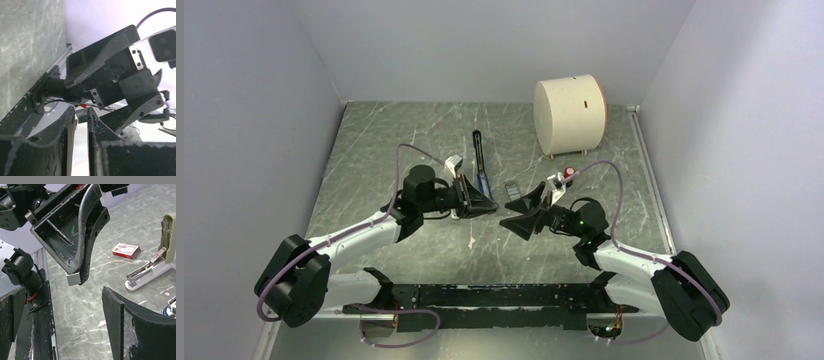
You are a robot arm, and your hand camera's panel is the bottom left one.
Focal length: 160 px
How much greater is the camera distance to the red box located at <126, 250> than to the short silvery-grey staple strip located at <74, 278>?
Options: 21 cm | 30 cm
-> 30 cm
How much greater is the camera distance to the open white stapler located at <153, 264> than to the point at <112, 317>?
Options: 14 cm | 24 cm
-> 24 cm
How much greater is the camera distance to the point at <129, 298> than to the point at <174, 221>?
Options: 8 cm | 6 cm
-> 6 cm
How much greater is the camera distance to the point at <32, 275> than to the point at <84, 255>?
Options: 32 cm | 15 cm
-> 32 cm
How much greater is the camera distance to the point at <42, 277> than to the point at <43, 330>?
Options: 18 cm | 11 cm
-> 18 cm
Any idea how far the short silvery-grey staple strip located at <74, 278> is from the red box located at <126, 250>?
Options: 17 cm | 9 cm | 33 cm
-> 33 cm
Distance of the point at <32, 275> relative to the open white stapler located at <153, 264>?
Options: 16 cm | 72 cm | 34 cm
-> 34 cm
